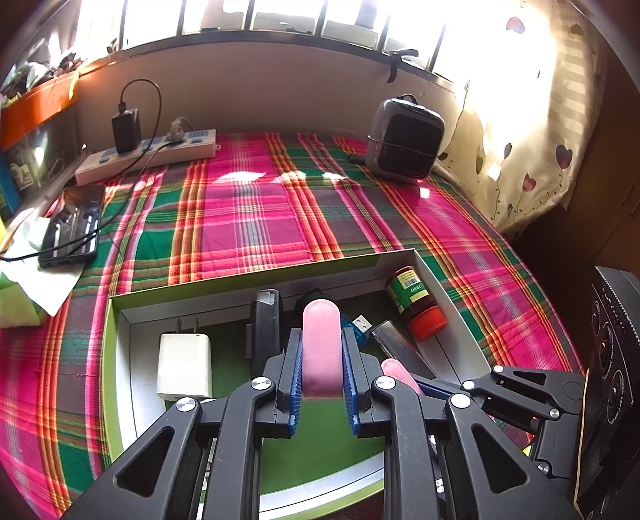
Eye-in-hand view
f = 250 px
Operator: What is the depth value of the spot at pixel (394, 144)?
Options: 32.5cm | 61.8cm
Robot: 32.5cm
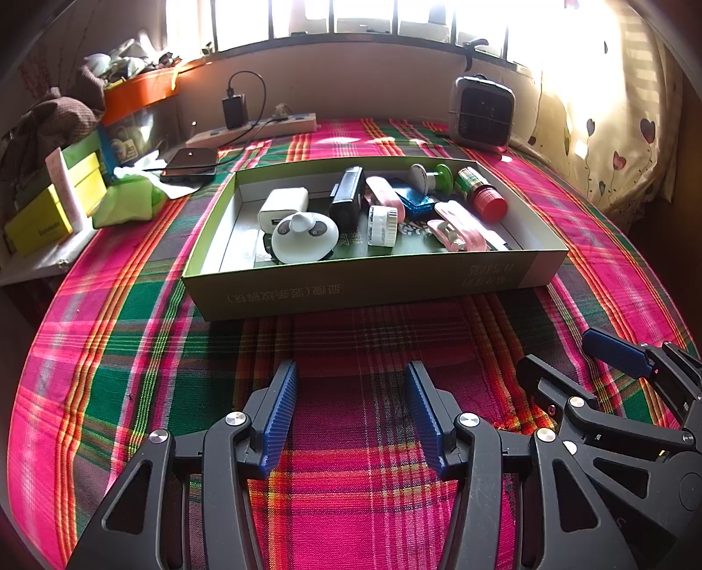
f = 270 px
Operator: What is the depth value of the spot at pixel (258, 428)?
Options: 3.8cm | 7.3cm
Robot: 7.3cm
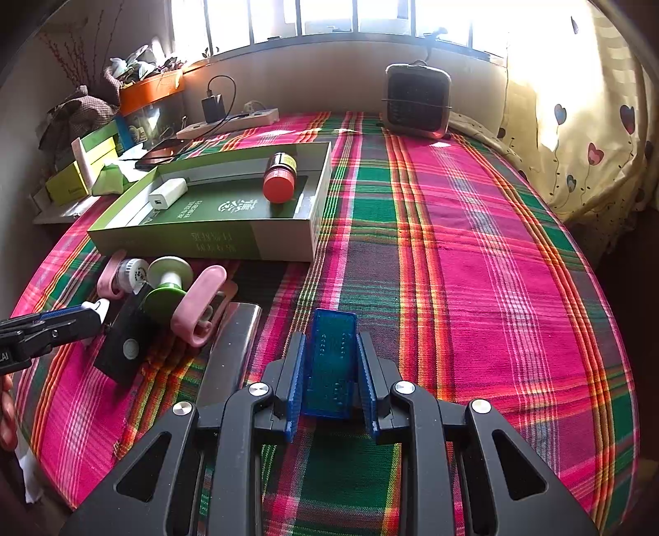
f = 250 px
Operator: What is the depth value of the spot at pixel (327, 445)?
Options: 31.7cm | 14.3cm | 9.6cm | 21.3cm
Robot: 9.6cm
